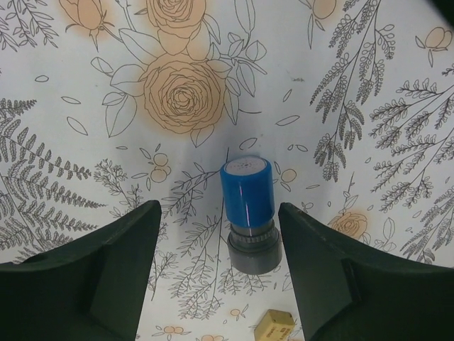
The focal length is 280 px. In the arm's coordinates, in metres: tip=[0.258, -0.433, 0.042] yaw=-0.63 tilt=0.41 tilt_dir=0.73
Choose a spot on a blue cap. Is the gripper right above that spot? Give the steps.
Blue cap: at (246, 177)
Spot straight below the gripper: (216, 187)
Gap right in the image ≈ 0.014 m
Gap up in the image ≈ 0.020 m
Image right, in the arm's axes = (cos(yaw), sin(yaw)) = (cos(-0.63), sin(-0.63)) = (0.808, -0.589)
Image up, in the arm's axes = (-sin(yaw), cos(yaw)) = (0.589, 0.808)
Move = gap right × image right + gap up × image up = 0.014 × (0.808, -0.589) + 0.020 × (0.589, 0.808) = (0.023, 0.008) m
Target = tip + move = (0.258, -0.433) + (0.023, 0.008) = (0.281, -0.425) m
Distance to move = √(0.023² + 0.008²) = 0.024 m
Lined up (within 0.02 m)? 0.024 ≥ 0.02, so no
